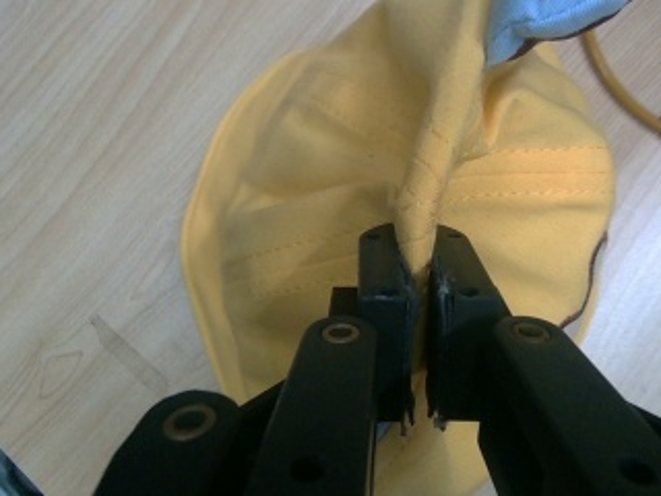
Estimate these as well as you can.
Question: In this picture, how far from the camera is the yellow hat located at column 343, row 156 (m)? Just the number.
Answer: 0.153

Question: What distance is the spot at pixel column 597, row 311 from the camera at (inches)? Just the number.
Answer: 7.9

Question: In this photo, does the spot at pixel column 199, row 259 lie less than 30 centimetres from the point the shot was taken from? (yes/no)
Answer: yes

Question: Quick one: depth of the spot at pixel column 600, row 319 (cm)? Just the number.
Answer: 20.1

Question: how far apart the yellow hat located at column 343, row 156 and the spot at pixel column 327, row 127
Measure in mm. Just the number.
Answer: 14

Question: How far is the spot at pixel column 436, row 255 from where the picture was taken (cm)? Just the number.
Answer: 9.4

